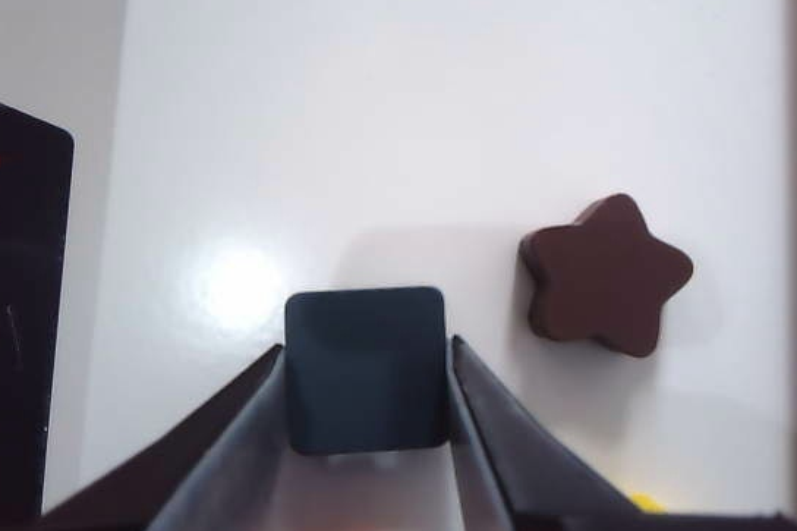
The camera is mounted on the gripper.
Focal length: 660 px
Operator: Which direction, left or right as seen by the camera, moves the cube at (367, 367) horizontally farther from the star?
Robot: left
Operator: If a robot told to pick up whichever of the cube at (367, 367) or the star is on the left grabbed the wrong one, which did it grab?
Robot: the star
